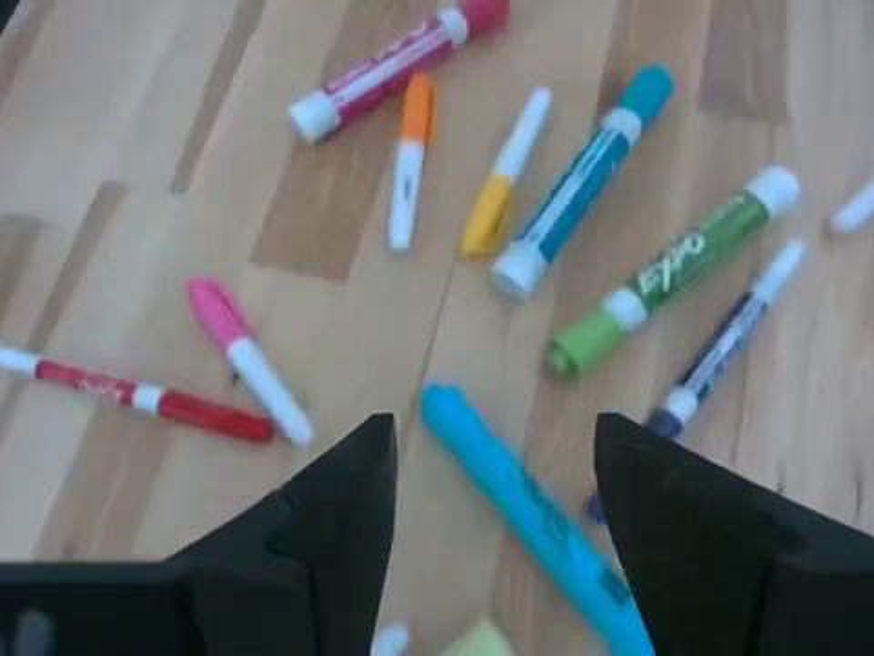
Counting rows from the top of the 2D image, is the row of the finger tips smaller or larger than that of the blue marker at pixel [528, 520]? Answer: Smaller.
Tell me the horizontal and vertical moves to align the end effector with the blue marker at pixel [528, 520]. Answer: Right 0.8 inches / down 2.9 inches.
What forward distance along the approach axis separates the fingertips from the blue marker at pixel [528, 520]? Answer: About 2.6 inches.
